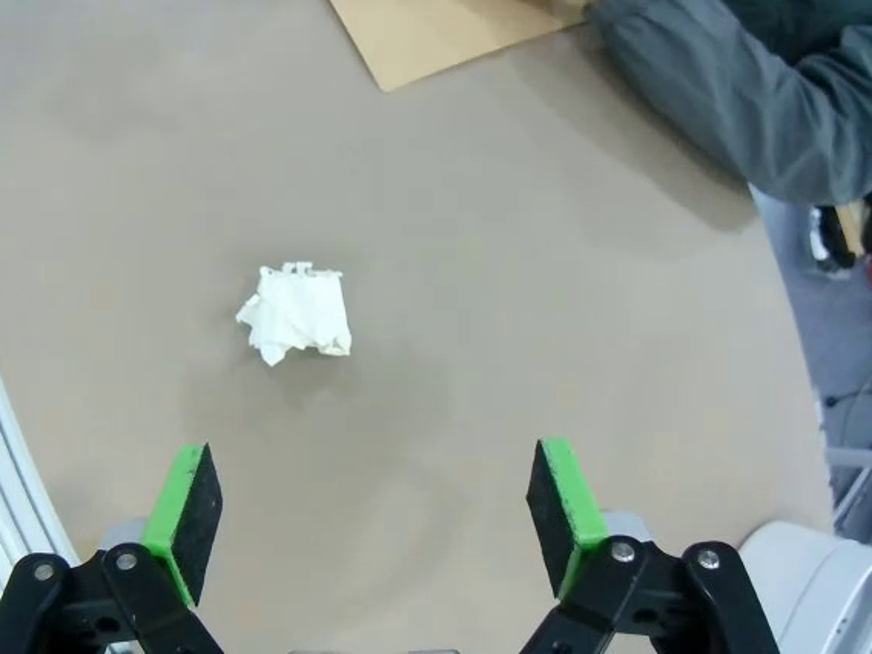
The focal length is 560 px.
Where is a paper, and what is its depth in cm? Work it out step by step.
Location: (297, 312)
Opposite edges: (236, 319), (345, 305)
Span in the image = √((345 − 236)² + (319 − 305)²) = 110 px
Actual span ≈ 6.6 cm
Distance = focal length × actual span ÷ span in the image = 560 × 6.6 ÷ 110 = 33.6 cm
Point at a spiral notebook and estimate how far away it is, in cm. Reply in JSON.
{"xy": [419, 16], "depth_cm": 37.1}
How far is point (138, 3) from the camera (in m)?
0.344
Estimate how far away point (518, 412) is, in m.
0.358
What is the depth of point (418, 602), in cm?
33.7
